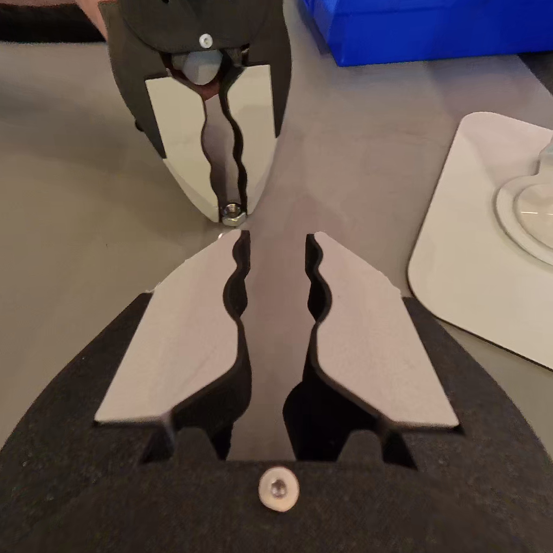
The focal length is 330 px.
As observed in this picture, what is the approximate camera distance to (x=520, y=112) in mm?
304

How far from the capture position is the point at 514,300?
0.677 ft

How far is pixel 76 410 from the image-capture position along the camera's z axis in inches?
2.51

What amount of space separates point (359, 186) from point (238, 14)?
0.464ft

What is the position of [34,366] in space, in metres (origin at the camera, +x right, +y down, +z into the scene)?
(-0.132, 0.048, 0.182)

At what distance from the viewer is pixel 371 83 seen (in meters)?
0.320

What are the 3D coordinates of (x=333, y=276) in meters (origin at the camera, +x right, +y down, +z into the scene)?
(0.017, 0.000, 0.100)

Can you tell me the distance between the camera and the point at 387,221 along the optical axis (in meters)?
0.238

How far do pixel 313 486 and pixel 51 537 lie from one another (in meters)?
0.036

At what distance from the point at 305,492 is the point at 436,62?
16.81 inches

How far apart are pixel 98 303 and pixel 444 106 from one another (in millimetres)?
339

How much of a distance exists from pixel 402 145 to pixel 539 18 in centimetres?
21.7

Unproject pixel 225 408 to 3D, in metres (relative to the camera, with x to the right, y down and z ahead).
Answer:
(-0.011, 0.028, 0.072)

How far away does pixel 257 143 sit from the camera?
19.9cm

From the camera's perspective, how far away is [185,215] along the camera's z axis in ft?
0.769

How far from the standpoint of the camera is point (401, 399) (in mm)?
67

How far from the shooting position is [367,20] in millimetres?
291
